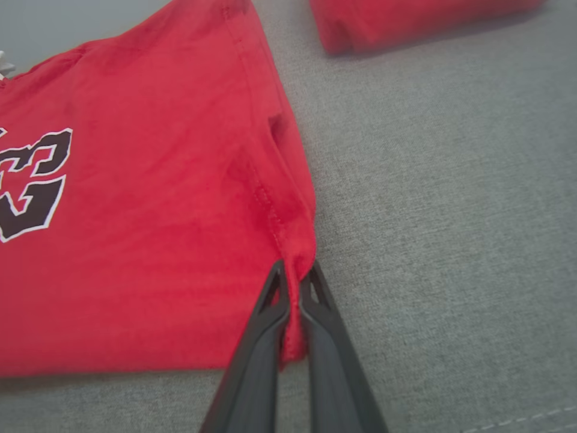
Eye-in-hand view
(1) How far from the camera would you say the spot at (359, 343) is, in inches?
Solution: 4.3 in
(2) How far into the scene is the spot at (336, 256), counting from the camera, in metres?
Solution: 0.128 m
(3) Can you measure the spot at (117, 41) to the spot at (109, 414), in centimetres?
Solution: 27.3 cm
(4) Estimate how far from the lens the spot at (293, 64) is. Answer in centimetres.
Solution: 20.6 cm
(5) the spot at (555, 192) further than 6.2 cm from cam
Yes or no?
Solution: Yes
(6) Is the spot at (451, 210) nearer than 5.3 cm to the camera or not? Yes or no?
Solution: No
